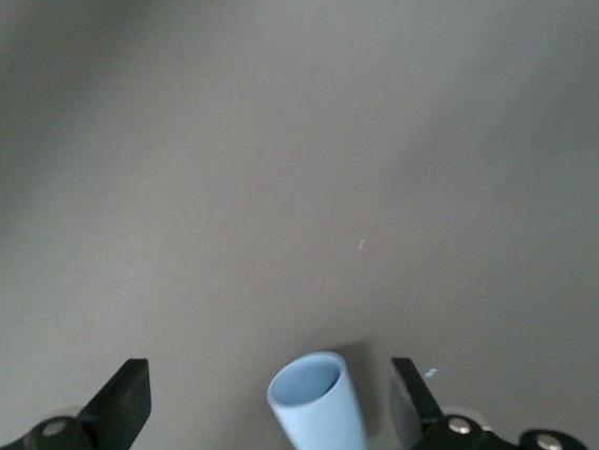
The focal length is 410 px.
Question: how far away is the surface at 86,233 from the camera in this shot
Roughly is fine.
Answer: About 417 mm

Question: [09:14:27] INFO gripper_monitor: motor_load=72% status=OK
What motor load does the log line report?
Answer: 72%

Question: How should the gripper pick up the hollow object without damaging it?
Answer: Close the fingers gently around its outer sides so that it isn't squashed or tipped over.

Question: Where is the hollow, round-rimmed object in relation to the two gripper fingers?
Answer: It is between the two gripper fingers, closer to the right one.

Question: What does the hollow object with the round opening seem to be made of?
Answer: It seems to be made of smooth plastic.

